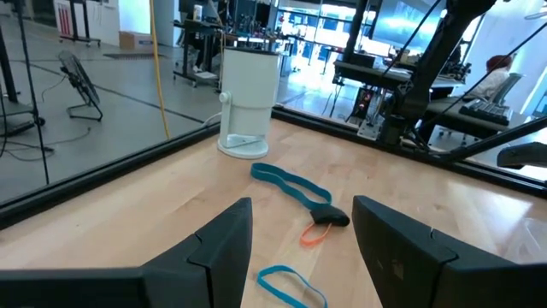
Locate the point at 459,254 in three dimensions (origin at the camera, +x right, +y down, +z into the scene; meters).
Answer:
(0.040, 0.021, 0.060)

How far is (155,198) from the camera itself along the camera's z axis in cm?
37.6

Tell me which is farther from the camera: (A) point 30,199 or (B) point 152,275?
(A) point 30,199

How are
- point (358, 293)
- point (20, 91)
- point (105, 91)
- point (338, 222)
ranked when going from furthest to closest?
point (105, 91), point (20, 91), point (338, 222), point (358, 293)

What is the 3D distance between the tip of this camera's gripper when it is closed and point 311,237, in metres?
0.269

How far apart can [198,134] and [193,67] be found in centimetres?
413.9

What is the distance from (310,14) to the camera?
3704 millimetres

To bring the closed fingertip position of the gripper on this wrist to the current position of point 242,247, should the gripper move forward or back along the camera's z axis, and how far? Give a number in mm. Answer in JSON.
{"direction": "back", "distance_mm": 24}

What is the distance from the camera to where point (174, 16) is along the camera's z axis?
14.620ft

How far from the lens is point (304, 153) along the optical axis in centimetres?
61.2

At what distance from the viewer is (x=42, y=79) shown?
3233 millimetres

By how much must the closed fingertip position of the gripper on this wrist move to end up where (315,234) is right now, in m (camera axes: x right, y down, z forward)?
(0.043, 0.084, 0.257)

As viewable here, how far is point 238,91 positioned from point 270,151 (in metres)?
0.159

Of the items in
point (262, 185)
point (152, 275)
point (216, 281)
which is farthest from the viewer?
point (262, 185)

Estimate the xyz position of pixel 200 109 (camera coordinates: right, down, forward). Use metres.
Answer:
(-0.869, -0.542, 3.194)

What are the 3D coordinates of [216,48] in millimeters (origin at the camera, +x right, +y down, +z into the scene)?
(-903, -1657, 4215)

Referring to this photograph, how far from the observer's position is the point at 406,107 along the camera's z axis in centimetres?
65.2

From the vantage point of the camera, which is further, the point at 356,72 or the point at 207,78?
the point at 207,78

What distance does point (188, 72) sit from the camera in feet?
13.522

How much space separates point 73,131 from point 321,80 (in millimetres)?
2923

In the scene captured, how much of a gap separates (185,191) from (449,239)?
1.249 feet

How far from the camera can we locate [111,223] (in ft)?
1.054

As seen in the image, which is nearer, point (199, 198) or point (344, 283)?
point (344, 283)

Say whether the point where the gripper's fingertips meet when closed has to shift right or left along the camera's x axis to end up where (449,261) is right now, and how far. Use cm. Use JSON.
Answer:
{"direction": "right", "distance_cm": 2.6}

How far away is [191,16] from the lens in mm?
3914

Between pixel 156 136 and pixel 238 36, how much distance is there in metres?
2.173

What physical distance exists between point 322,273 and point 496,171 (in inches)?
24.84
